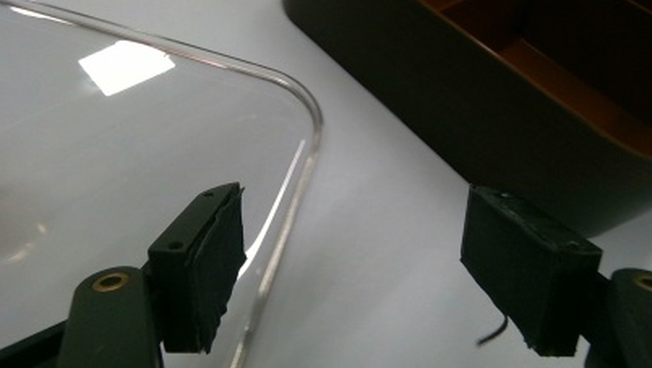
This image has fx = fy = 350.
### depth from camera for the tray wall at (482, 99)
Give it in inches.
6.0 in

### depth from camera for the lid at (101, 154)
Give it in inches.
6.6 in

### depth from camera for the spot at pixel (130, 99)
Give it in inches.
7.4 in

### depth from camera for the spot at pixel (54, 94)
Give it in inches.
7.2 in

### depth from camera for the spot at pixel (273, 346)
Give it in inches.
5.3 in

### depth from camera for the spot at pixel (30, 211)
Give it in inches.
5.9 in

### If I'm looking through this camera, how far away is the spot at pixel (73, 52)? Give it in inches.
7.9 in

